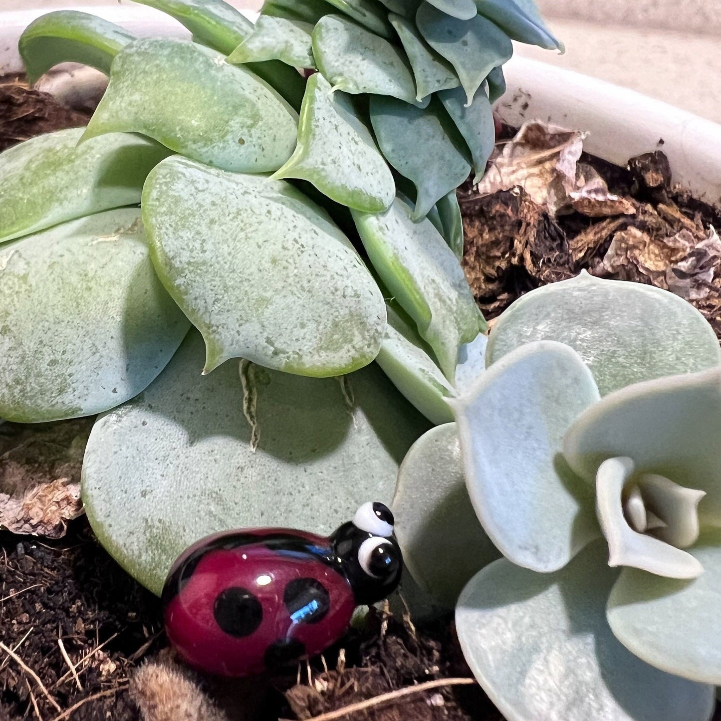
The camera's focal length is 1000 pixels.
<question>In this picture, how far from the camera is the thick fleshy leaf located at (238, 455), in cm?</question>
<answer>about 10 cm</answer>
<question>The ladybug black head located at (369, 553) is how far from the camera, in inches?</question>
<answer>about 4 in</answer>
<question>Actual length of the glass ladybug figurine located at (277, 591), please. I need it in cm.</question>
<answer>about 2 cm</answer>
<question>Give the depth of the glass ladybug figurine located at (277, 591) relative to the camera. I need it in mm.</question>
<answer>about 87 mm</answer>
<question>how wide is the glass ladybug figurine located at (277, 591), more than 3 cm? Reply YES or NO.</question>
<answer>NO</answer>
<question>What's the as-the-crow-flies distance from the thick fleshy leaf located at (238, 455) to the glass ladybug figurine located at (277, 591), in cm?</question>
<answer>about 2 cm</answer>
